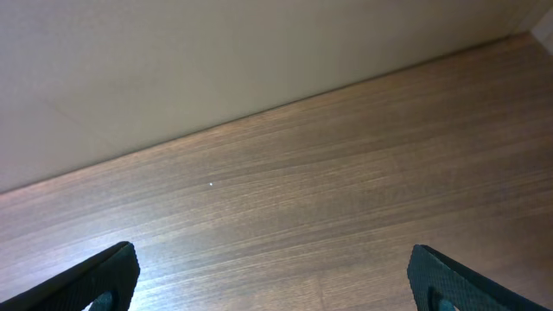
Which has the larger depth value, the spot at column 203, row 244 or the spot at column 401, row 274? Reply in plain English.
That would be the spot at column 203, row 244.

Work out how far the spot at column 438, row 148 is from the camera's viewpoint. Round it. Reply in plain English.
I'd say 17 inches.

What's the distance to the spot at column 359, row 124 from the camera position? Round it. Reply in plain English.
Depth: 19 inches.

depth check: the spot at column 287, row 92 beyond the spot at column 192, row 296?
Yep

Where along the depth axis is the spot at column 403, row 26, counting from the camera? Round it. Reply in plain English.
The camera is 16 inches from the spot at column 403, row 26.

